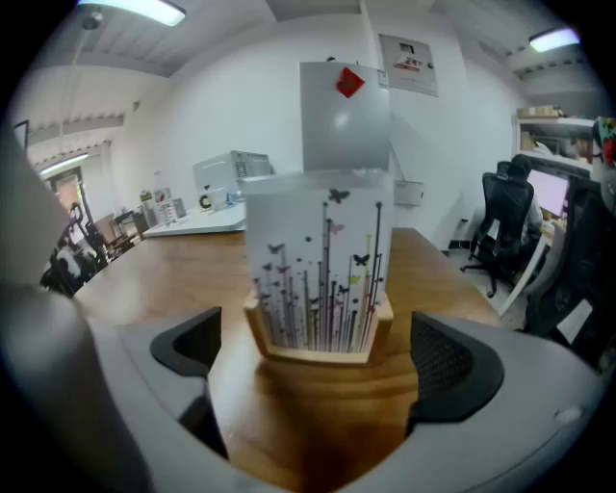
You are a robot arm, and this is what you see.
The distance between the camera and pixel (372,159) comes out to 76.0cm.
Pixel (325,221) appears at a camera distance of 8.6cm.
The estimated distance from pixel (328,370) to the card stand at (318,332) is 4.2cm.
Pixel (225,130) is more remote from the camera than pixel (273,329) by 109.5cm.
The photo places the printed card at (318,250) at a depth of 9.1cm.
